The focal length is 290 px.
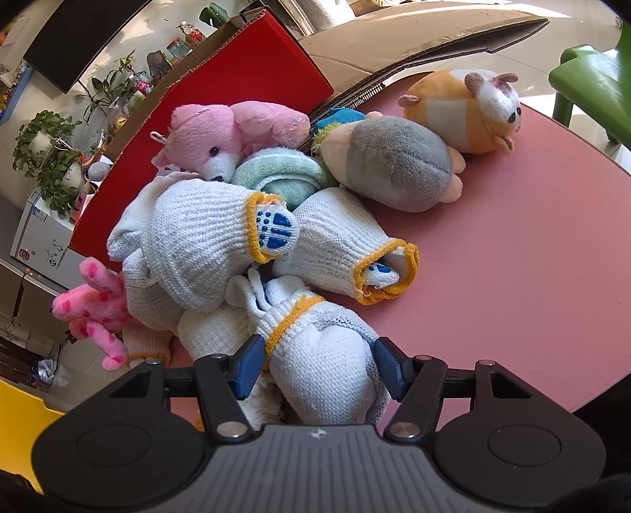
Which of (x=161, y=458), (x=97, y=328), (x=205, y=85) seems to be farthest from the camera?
(x=97, y=328)

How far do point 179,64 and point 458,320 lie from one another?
480mm

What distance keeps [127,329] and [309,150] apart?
0.251 meters

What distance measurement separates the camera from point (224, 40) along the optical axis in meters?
0.321

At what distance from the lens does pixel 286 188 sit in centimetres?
18.8

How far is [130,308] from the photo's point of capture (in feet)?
0.636

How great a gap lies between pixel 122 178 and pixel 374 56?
0.304m

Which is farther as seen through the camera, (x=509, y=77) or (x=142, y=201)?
(x=142, y=201)

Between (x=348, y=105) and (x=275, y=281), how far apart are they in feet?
0.694

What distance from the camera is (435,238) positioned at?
7.30 inches

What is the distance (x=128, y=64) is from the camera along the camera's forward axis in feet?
3.558

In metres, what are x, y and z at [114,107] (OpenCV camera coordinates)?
(-1.112, -0.910, 1.123)

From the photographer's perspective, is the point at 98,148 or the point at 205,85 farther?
the point at 98,148

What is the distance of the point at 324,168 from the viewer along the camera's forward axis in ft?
0.676

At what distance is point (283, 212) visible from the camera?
153 millimetres

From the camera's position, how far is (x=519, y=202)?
0.161 meters

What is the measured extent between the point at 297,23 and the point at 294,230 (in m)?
1.592

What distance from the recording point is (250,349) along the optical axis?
0.368ft

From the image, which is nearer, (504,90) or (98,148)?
(504,90)

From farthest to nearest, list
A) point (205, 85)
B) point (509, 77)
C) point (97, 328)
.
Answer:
point (97, 328)
point (205, 85)
point (509, 77)

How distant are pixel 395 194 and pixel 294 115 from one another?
95mm

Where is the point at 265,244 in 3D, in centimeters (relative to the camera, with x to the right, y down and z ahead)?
(-2.8, -1.6, 15.2)

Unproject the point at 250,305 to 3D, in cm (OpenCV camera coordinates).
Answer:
(-3.7, 1.7, 15.7)
